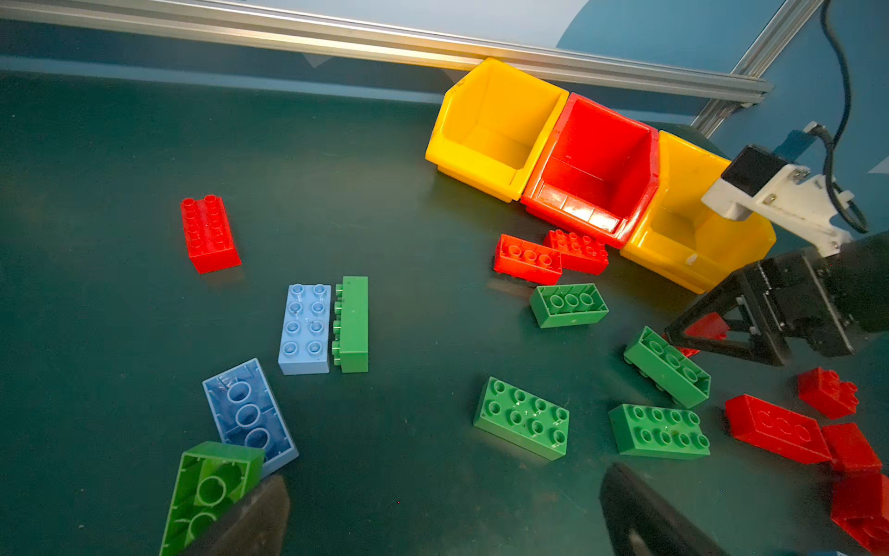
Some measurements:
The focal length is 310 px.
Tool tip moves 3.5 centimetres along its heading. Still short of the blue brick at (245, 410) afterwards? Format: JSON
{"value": true}

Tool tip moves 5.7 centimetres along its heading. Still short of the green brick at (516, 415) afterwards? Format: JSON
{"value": true}

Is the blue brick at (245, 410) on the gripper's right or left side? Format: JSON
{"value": "left"}

